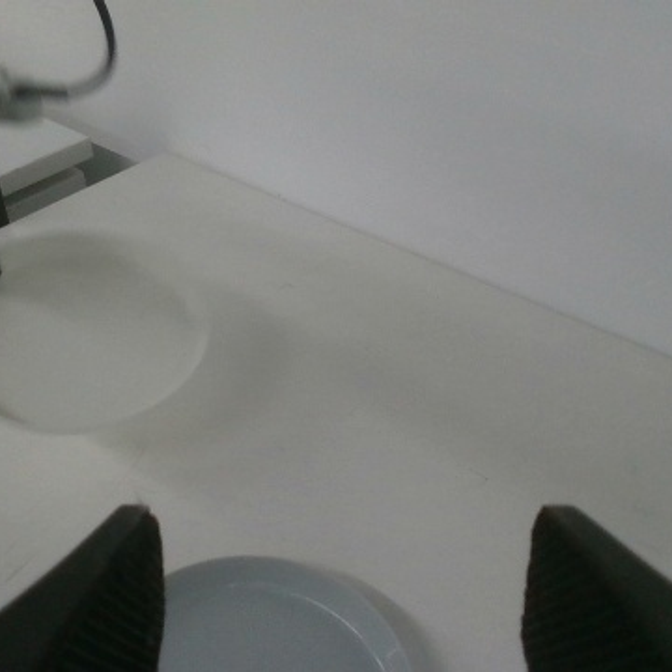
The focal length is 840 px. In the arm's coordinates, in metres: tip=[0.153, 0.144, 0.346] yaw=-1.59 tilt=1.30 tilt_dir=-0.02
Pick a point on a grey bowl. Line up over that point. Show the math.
Grey bowl: pixel (267, 618)
Going straight down, the gripper lands: below the image
Error right in the image ≈ -0.034 m
Error up in the image ≈ 0.225 m
Image right, in the arm's axes = (cos(yaw), sin(yaw)) = (cos(-1.59), sin(-1.59)) = (-0.019, -1.000)
Image up, in the arm's axes = (-sin(yaw), cos(yaw)) = (1.000, -0.019)
Move = error right · image right + error up · image up = -0.034 · (-0.019, -1.000) + 0.225 · (1.000, -0.019) = (0.226, 0.030) m
Goal = tip + move = (0.153, 0.144) + (0.226, 0.030) = (0.379, 0.174) m
Distance to move = √(0.226² + 0.030²) = 0.228 m
Lined up before moving (within 0.02 m)? 0.228 ≥ 0.02, so no
